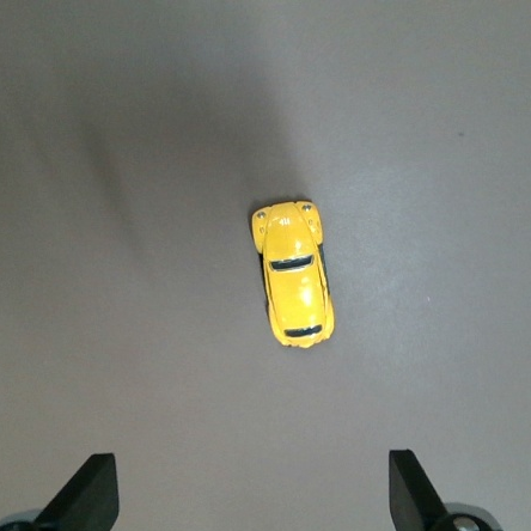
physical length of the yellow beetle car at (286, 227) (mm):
99
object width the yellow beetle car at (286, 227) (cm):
4
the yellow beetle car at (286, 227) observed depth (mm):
295
